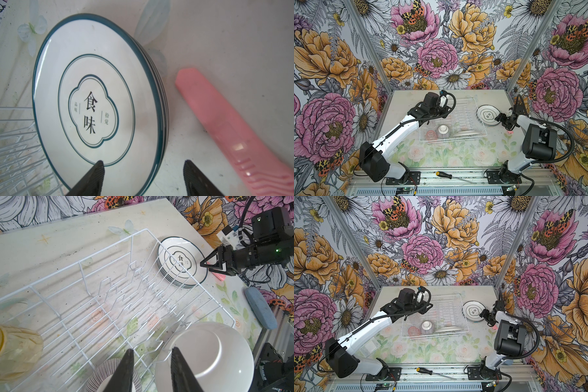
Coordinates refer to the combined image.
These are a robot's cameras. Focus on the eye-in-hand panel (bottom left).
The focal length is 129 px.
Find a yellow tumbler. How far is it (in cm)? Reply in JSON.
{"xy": [3, 351], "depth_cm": 17.6}
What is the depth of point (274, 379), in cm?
36.0
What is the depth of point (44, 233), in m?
0.386
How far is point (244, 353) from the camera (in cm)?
21.9
